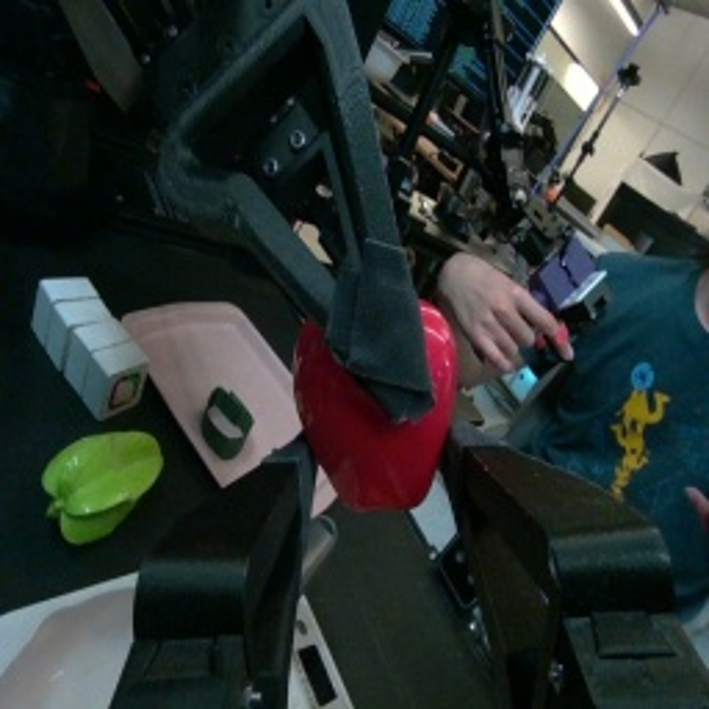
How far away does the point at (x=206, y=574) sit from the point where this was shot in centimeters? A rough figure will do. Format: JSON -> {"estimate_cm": 7}
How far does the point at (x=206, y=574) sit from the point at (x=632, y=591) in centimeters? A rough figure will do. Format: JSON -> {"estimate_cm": 7}
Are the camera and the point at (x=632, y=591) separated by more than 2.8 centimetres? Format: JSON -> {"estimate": true}
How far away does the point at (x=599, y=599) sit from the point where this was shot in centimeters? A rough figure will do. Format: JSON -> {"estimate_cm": 7}
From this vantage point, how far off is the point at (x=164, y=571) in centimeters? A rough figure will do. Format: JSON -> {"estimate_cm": 7}
